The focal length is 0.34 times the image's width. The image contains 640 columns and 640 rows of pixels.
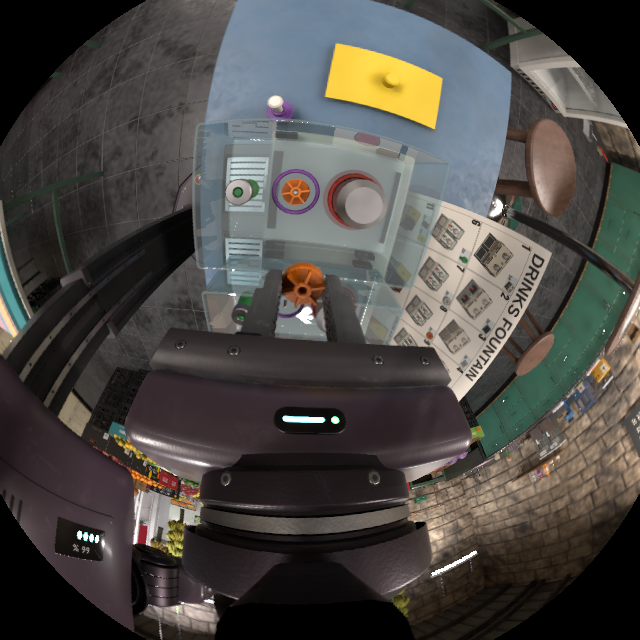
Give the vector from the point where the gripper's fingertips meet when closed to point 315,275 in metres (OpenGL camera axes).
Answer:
(0.010, 0.004, 0.010)

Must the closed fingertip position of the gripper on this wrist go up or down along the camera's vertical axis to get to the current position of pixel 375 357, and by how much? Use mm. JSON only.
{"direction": "down", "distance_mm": 41}

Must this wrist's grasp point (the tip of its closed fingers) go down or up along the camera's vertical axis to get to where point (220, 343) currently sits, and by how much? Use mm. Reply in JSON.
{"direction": "down", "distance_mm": 35}

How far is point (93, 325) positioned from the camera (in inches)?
10.06

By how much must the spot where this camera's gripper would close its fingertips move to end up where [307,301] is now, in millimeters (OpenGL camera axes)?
(3, -13, -3)

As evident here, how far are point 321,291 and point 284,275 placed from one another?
0.03 m

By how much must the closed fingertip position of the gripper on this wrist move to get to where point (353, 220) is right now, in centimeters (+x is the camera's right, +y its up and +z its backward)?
(4.8, 7.7, -5.0)

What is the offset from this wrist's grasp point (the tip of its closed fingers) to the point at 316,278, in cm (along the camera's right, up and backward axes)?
(1.0, 0.2, 0.8)

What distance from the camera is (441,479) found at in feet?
9.48

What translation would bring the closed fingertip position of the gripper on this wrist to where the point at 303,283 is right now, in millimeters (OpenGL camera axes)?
(1, -2, 13)

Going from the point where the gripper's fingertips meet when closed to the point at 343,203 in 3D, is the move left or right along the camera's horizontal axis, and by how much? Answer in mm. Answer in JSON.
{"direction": "right", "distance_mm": 37}

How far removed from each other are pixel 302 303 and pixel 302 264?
3.0 cm

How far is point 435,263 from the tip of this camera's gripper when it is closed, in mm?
286

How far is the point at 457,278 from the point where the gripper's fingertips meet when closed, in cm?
28.5

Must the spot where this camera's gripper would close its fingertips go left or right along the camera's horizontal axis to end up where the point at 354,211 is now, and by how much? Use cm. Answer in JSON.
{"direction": "right", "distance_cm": 4.8}

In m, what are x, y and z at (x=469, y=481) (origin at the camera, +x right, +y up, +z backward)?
(3.136, -3.388, -2.941)

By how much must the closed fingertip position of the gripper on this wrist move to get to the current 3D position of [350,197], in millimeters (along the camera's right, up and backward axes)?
(43, 96, -34)

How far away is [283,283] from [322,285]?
2.8cm

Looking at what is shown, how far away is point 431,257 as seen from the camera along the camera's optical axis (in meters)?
0.34

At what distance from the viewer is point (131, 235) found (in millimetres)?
376
